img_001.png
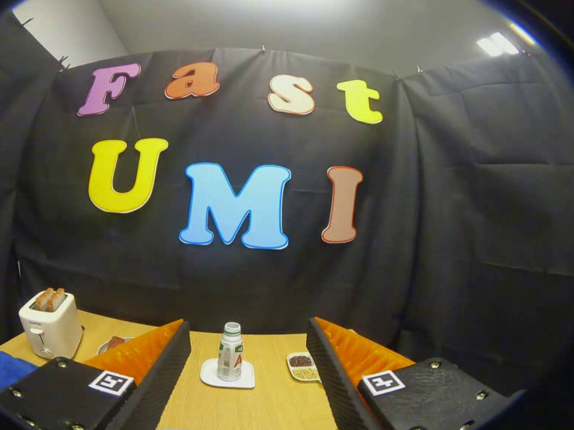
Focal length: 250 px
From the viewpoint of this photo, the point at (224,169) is 31.4 inches away.
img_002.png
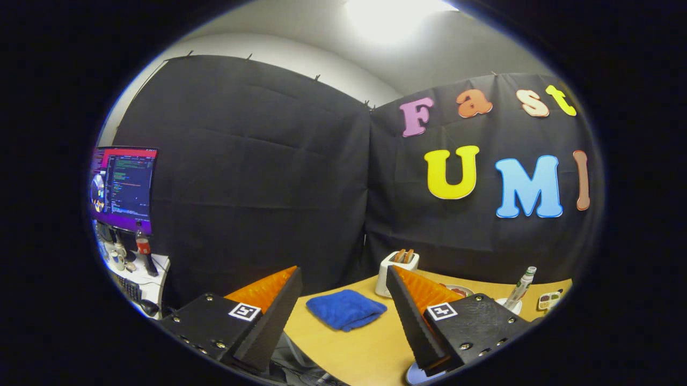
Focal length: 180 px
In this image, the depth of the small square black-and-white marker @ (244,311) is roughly 2.3 inches.
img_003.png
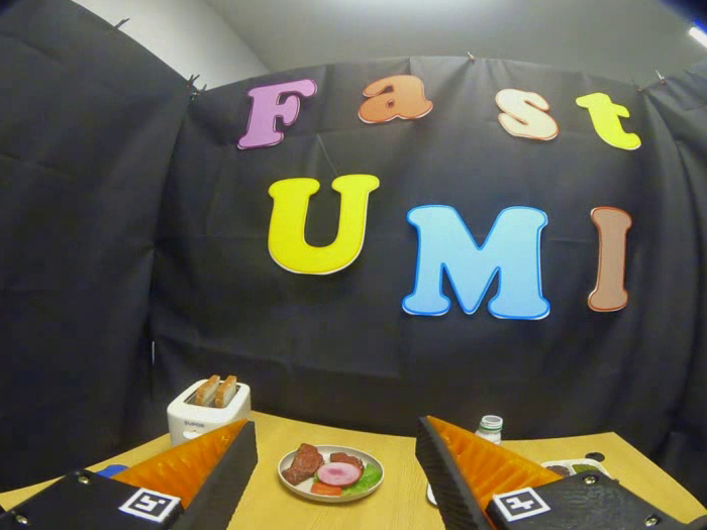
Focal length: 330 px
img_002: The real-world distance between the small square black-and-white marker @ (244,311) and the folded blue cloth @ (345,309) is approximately 17.0 inches.
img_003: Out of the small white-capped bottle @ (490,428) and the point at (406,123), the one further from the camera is the point at (406,123).
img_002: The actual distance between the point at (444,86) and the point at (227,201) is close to 57.9 inches.
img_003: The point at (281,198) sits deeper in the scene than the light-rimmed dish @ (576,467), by 19.9 inches.
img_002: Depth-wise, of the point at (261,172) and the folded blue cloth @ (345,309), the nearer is the folded blue cloth @ (345,309).
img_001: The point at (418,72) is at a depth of 37.2 inches.
